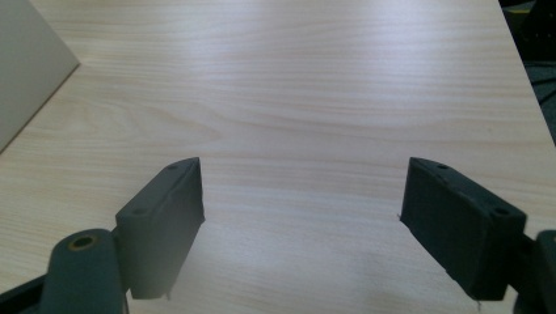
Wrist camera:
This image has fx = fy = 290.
distance camera to point x=247, y=124 = 19.6 cm.
the white box located at x=25, y=72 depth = 21.7 cm.
point x=529, y=168 depth from viewpoint = 15.9 cm.
the white box located at x=25, y=72 to point x=536, y=145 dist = 35.4 cm.
shallower of point x=433, y=170 and point x=466, y=124 = Point x=433, y=170.
